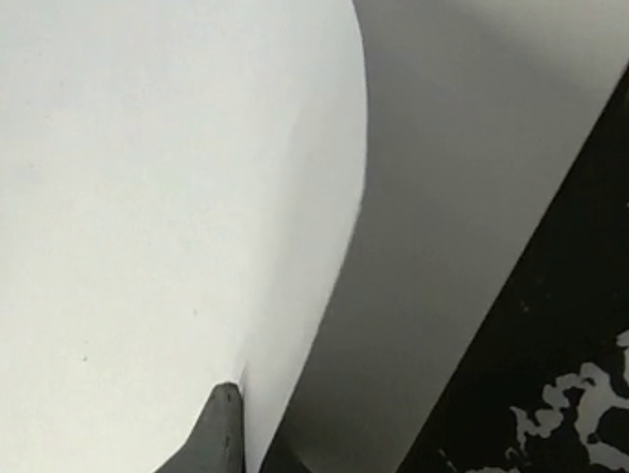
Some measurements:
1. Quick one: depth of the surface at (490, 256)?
0.109 m
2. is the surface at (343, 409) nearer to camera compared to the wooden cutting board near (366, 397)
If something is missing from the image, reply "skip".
skip
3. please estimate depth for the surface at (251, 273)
0.141 m
